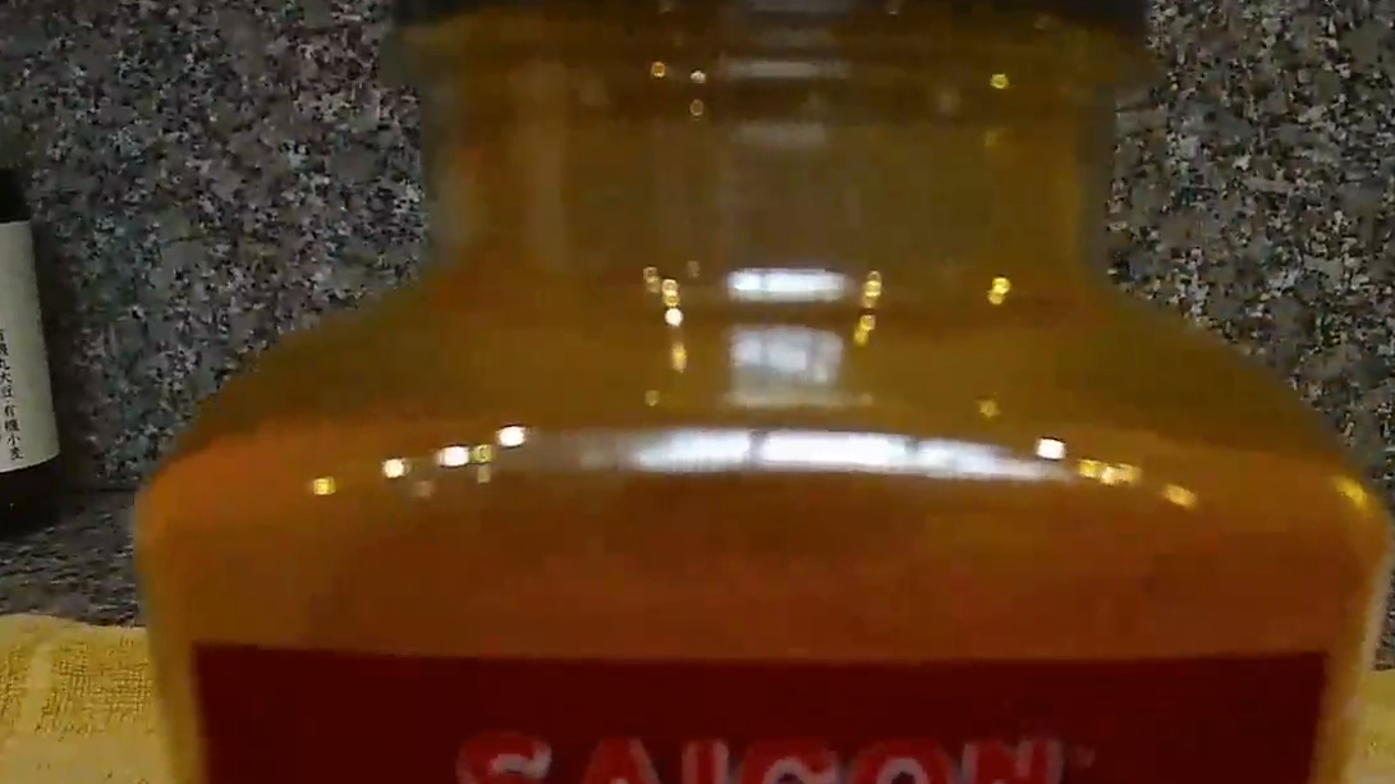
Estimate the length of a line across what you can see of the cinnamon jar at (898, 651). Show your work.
Physical span ≈ 7.3 cm
Opposite edges: (178, 780), (1389, 564)
Apparent span = √((1389 - 178)² + (780 - 564)²) = 1230 px
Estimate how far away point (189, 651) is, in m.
0.069
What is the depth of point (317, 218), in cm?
53.3
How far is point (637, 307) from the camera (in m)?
0.073
